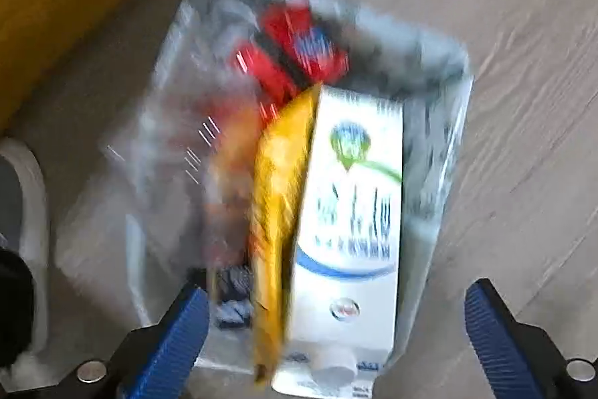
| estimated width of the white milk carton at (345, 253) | 6.9 centimeters |
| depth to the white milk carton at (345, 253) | 26.5 centimeters |
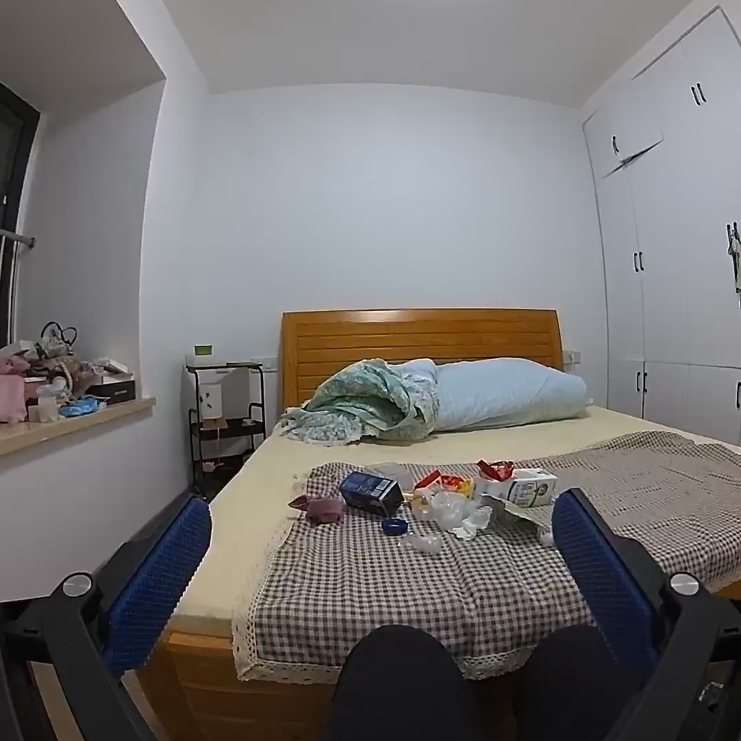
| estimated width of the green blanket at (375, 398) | 30.1 centimeters |
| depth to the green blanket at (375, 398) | 165.4 centimeters |
